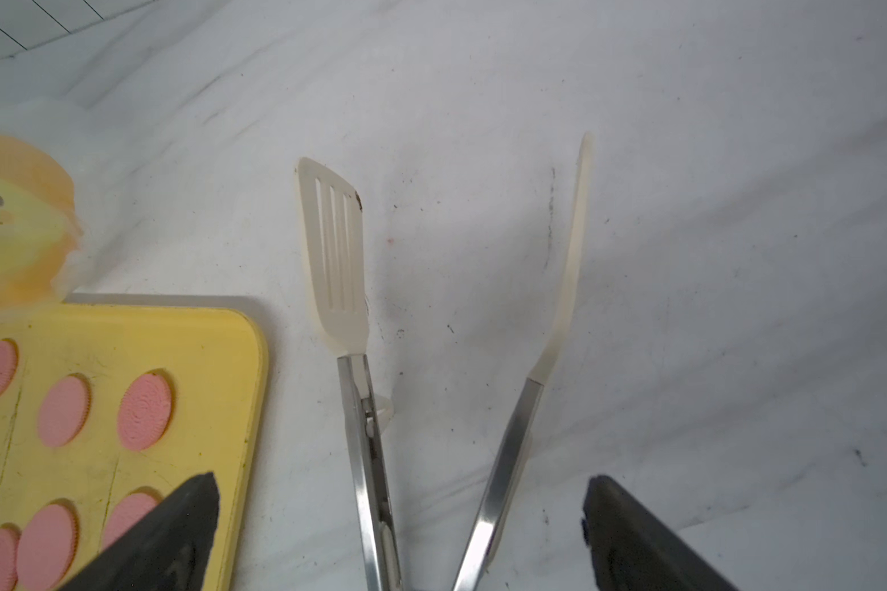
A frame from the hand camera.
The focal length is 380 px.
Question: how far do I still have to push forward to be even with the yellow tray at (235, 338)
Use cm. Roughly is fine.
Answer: 14 cm.

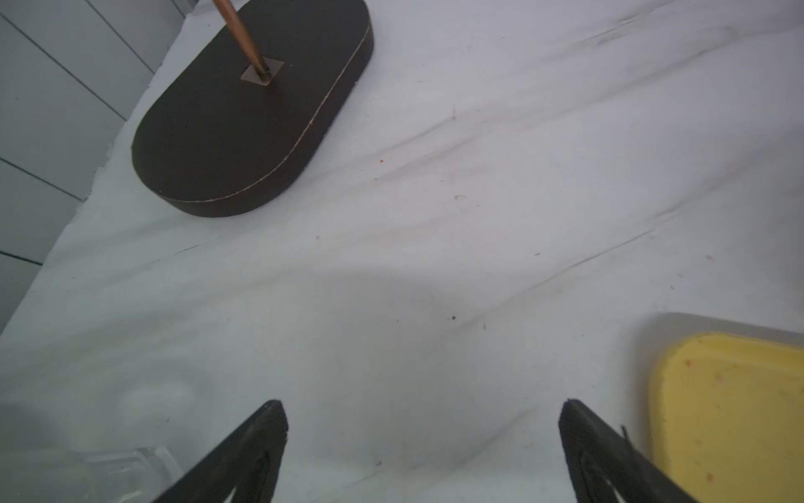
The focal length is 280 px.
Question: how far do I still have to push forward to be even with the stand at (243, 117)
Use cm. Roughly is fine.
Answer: 14 cm.

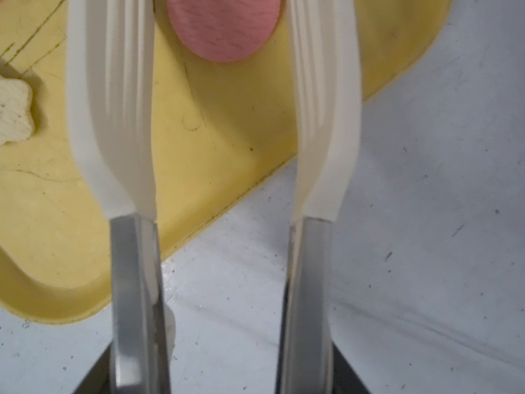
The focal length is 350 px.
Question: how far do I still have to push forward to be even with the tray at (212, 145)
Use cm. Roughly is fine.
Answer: 7 cm.

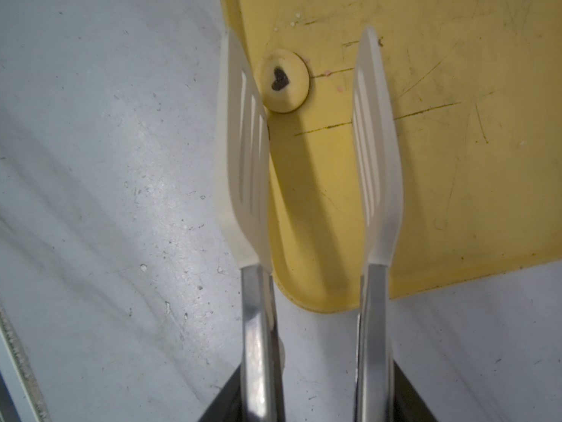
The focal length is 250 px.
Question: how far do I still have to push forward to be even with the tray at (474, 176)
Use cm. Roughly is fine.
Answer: 10 cm.

